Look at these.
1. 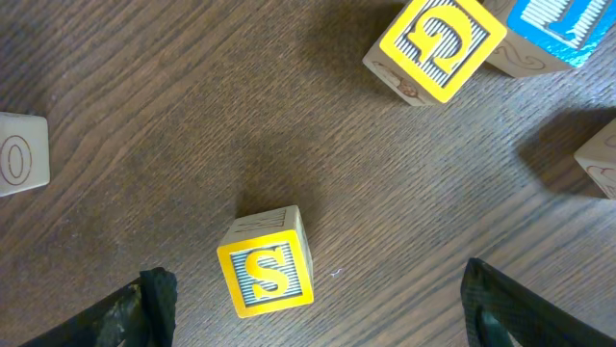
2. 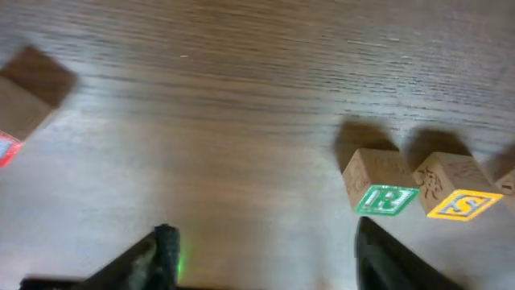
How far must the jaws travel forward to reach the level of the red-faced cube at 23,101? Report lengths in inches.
The fingertips would come level with the red-faced cube at 23,101 after a forward move of 2.4 inches.
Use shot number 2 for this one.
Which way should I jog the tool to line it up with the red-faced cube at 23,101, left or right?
With respect to the fingers, the red-faced cube at 23,101 is located on the left.
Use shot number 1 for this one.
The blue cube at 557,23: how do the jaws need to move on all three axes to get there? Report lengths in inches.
In the tool frame, the blue cube at 557,23 is offset from the fingertips by 3.1 inches to the right, 2.8 inches up and 1.5 inches forward.
